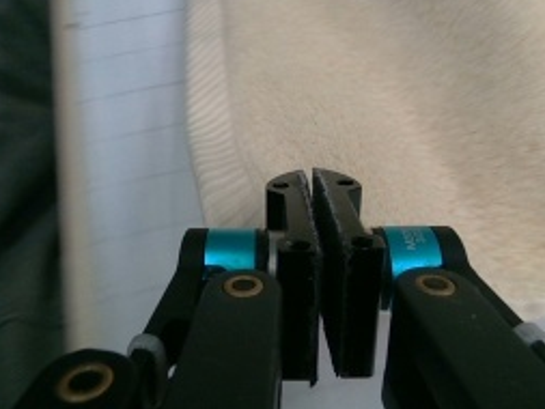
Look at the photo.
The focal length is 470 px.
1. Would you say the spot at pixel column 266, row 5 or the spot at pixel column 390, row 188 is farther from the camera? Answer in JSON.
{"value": "spot at pixel column 266, row 5"}
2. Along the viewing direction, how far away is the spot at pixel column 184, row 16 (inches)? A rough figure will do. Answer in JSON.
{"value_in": 8}
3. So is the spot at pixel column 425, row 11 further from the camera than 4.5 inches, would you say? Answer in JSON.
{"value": true}
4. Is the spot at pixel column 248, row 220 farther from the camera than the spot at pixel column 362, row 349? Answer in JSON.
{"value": true}
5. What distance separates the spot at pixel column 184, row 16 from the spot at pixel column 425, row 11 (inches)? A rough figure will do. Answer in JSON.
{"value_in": 4}
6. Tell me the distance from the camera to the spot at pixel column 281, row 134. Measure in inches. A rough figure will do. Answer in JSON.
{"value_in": 6}
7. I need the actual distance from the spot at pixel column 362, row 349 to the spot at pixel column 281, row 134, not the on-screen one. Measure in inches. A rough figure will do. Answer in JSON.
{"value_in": 4}
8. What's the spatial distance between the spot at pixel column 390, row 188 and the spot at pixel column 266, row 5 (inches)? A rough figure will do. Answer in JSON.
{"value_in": 4}
